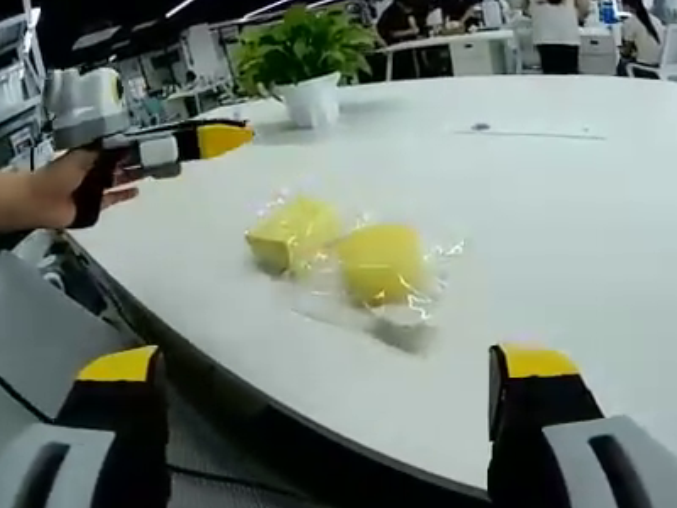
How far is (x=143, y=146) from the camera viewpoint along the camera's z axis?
253mm

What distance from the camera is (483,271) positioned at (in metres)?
0.314

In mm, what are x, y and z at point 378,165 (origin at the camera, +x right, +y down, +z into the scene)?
(67, -146, 577)

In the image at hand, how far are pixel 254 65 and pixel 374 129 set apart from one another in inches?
13.86

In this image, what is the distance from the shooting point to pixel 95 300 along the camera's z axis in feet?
3.454

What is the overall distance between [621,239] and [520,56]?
307.1 cm

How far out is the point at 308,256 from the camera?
1.234 ft

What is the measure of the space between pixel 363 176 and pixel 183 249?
0.967 ft

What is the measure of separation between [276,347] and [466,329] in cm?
15.7

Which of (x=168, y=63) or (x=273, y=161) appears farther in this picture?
(x=168, y=63)

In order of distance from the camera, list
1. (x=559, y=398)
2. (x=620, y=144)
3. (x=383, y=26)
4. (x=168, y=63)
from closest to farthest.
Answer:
(x=559, y=398), (x=620, y=144), (x=383, y=26), (x=168, y=63)

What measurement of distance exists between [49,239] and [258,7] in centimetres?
537.9

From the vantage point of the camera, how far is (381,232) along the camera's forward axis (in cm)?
33.2

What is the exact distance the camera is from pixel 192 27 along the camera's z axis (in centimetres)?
463.2

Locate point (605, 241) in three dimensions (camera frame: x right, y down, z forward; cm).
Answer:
(26.8, 0.0, 28.8)

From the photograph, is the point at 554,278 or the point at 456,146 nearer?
the point at 554,278

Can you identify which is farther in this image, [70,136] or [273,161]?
[273,161]

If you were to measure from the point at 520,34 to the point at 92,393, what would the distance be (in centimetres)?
330.7

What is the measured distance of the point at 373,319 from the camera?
30.2cm

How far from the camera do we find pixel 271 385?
0.265m

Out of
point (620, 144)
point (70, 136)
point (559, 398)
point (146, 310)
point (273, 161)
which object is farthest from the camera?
point (273, 161)

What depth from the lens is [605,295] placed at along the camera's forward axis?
24.0 cm

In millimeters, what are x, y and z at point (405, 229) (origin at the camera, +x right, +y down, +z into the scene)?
(61, -22, 324)
